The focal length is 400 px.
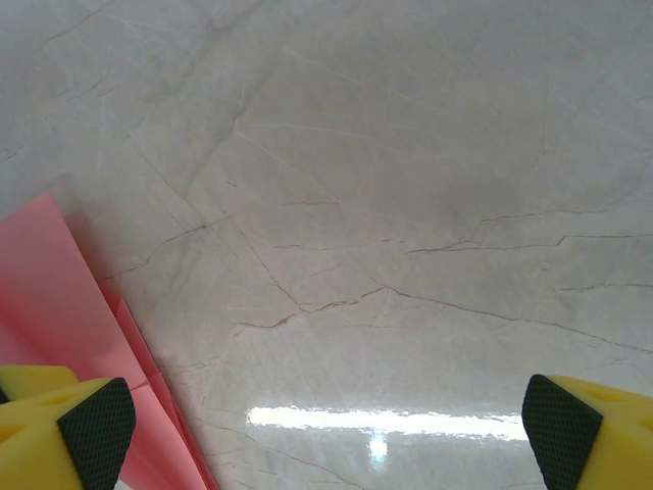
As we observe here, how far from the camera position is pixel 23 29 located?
202mm

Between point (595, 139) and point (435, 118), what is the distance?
0.164 feet

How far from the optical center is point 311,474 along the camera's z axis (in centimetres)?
16.9

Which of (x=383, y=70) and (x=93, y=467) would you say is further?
(x=383, y=70)

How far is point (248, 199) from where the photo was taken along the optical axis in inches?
6.60

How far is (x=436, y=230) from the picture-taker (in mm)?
143

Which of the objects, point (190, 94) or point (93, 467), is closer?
point (93, 467)

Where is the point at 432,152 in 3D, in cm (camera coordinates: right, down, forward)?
(3.9, -3.3, 14.1)

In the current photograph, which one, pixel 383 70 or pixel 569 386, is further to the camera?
pixel 383 70

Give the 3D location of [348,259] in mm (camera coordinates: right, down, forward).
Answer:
(10, 5, 155)

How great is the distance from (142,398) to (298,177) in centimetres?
13.2

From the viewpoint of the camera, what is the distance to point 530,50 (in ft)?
0.421

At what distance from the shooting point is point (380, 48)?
144 millimetres

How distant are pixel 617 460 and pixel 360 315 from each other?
97 millimetres

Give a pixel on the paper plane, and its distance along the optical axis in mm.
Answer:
(61, 296), 202 mm

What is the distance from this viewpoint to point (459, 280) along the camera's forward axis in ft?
0.466

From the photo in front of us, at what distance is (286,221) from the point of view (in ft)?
0.533

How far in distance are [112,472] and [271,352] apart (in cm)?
8.7
